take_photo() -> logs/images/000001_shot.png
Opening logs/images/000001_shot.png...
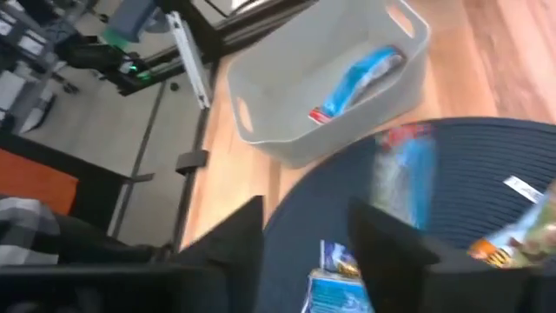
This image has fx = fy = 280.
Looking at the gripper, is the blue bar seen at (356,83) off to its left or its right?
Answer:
right
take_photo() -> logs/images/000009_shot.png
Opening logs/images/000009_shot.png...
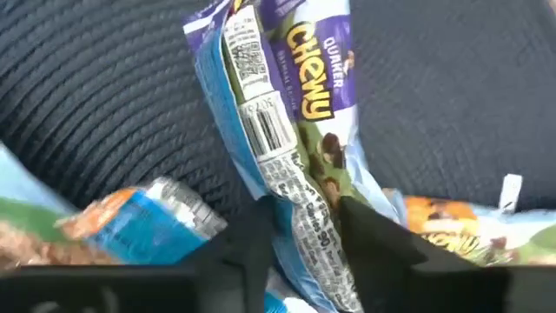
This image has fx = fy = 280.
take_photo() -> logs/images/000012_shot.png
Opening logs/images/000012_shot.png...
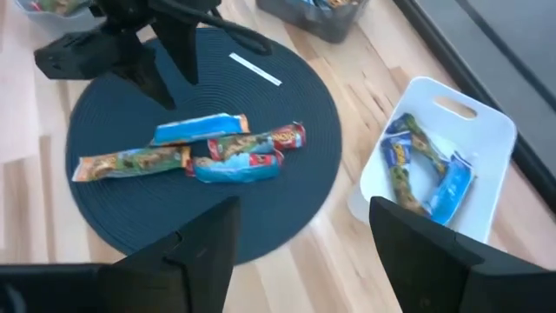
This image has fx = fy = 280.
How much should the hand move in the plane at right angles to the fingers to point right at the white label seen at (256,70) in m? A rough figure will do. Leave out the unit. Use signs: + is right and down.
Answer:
-0.05, -0.03
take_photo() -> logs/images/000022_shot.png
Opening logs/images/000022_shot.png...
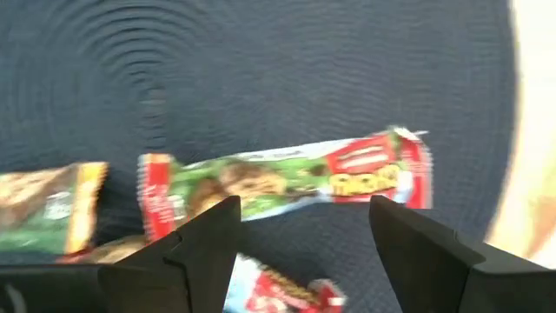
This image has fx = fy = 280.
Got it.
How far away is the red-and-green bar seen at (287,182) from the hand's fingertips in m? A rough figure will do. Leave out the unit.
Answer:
0.02
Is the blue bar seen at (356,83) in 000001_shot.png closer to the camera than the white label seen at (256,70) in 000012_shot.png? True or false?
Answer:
true
